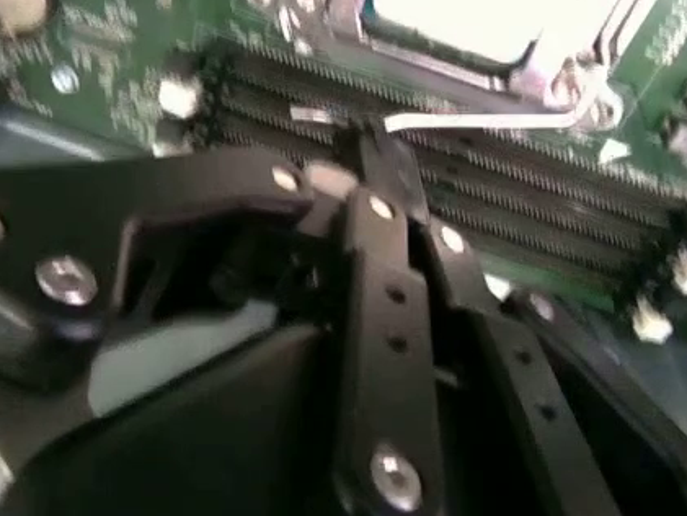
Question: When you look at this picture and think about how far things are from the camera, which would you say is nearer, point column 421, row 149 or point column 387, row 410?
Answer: Point column 387, row 410.

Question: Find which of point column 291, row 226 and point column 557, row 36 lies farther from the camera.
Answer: Point column 557, row 36.

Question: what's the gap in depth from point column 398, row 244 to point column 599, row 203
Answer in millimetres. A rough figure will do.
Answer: 69mm.

